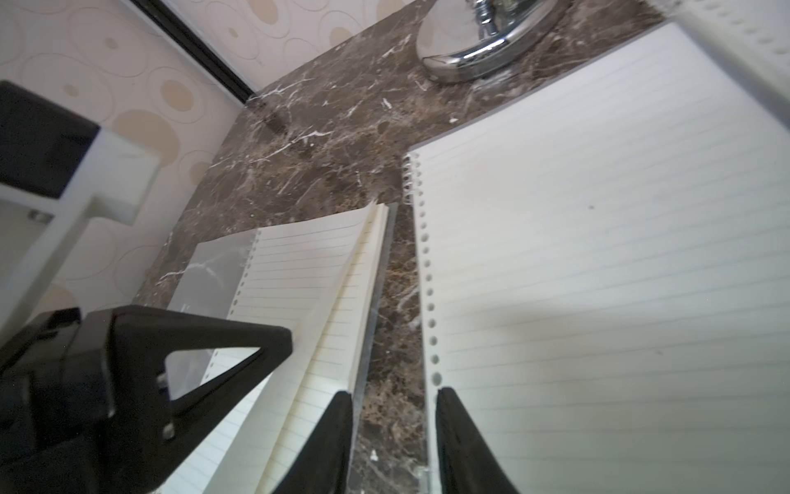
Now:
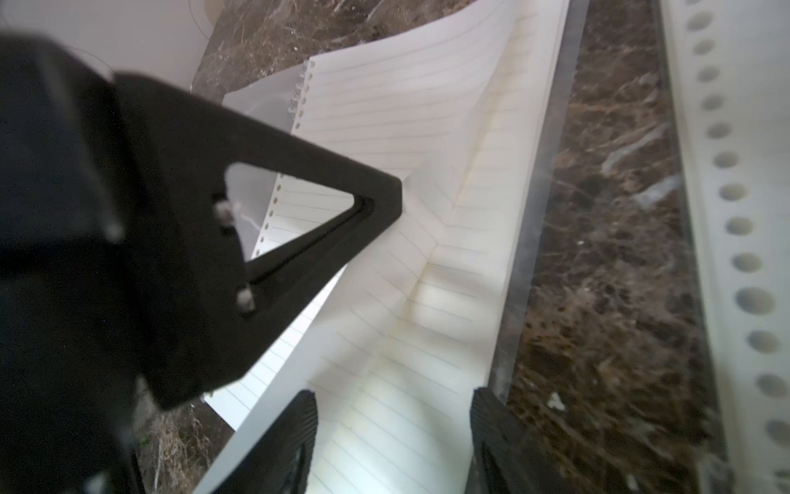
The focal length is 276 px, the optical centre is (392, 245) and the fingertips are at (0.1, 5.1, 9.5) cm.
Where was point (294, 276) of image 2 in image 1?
[208, 407]
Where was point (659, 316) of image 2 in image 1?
[415, 392]
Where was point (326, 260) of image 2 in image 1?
[232, 393]
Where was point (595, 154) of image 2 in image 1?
[395, 299]
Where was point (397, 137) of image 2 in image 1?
[305, 286]
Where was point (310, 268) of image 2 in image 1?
[219, 400]
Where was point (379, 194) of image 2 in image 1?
[272, 344]
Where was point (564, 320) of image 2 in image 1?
[379, 401]
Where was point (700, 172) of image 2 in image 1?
[423, 312]
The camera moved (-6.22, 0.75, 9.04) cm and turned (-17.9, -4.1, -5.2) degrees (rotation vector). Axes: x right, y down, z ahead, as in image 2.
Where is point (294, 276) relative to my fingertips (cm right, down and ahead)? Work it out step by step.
In image 1: (208, 407)
Lens distortion: small
With the camera's turn undone = (208, 407) rotated by (17.9, 4.1, 5.2) degrees = (245, 289)
Parallax in x = 245 − 294 = -49 px
Pixels from centre = 245 − 392 = -147 px
Depth = (focal length × move right − pixels from centre × move ahead) / parallax = (276 × (-6.22) − (-147) × 9.04) / (-49) = (-1716.72 − (-1328.88)) / (-49) = -387.84 / (-49) = 7.9 cm
Right of the camera = (x − centre x) × depth / focal length = (294 − 392) × 7.9 / 276 = -2.8 cm
Down from the camera = (y − centre y) × depth / focal length = (276 − 245) × 7.9 / 276 = 0.9 cm
From the fingertips = (right, down, depth) − fingertips = (-2.8, 0.9, 7.9) − (0.1, 5.1, 9.5) = (-2.9, -4.2, -1.6) cm
Would closing now pinch that exact spot? no
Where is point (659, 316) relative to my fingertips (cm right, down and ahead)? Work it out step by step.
In image 1: (415, 392)
Lens distortion: small
With the camera's turn undone = (415, 392) rotated by (17.9, 4.1, 5.2) degrees = (423, 297)
Parallax in x = 423 − 659 = -236 px
Pixels from centre = 423 − 392 = 31 px
Depth = (focal length × move right − pixels from centre × move ahead) / parallax = (276 × (-6.22) − 31 × 9.04) / (-236) = (-1716.72 − 280.24) / (-236) = -1996.96 / (-236) = 8.5 cm
Right of the camera ≈ 8.2 cm
Down from the camera ≈ 2.0 cm
From the fingertips = (right, down, depth) − fingertips = (8.2, 2.0, 8.5) − (0.1, 5.1, 9.5) = (8.1, -3.1, -1.0) cm
Would closing now pinch that exact spot? no
